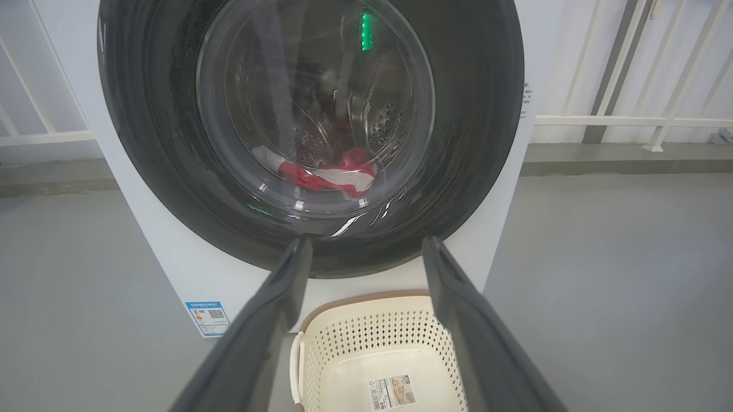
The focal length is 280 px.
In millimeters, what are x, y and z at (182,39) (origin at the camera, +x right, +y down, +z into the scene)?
(-206, -185, 310)

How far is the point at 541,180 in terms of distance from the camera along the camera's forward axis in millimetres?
1194

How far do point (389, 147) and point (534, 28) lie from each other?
24.0 centimetres

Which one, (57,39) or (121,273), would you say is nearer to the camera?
(57,39)

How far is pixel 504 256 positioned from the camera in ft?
2.644

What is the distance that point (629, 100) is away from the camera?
1.183 metres

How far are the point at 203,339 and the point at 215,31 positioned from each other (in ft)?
1.991

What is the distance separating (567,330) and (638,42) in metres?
1.214

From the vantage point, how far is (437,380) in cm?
51.1

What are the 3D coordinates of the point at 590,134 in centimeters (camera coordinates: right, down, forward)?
(109.8, -32.4, 131.7)

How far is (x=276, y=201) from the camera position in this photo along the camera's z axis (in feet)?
1.470

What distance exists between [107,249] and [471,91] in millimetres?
1084

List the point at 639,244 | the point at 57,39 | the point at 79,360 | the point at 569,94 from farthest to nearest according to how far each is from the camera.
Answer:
the point at 569,94 → the point at 639,244 → the point at 79,360 → the point at 57,39

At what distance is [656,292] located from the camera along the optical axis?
666 millimetres

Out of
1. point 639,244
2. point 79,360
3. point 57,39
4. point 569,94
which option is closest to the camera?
point 57,39

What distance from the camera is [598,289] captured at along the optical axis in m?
0.689

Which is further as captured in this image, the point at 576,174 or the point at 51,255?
the point at 576,174

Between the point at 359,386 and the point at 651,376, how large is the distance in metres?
0.560

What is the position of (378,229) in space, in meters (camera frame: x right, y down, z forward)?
(0.022, 0.042, 0.420)

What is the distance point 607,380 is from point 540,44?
2.001 feet

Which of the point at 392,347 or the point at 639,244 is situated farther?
the point at 639,244

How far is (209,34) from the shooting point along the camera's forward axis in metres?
0.323

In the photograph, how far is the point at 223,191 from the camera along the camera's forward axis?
1.314 ft
